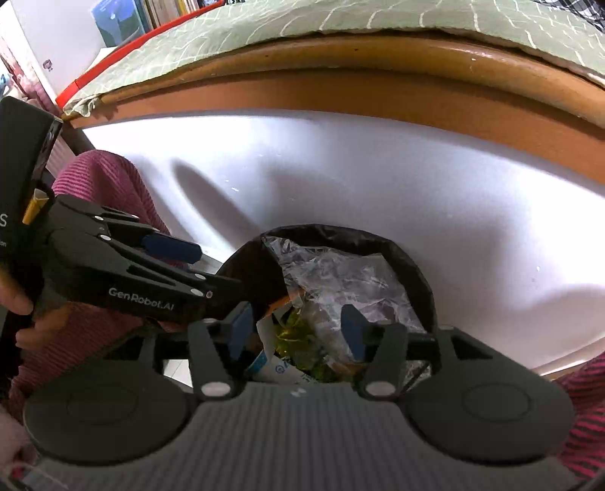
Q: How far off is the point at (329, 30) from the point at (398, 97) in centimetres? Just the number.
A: 6.4
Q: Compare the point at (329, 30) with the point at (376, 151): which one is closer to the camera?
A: point at (329, 30)
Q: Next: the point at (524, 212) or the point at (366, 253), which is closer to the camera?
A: point at (524, 212)
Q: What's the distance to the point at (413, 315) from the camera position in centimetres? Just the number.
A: 27.8
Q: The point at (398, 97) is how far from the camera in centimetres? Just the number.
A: 16.2
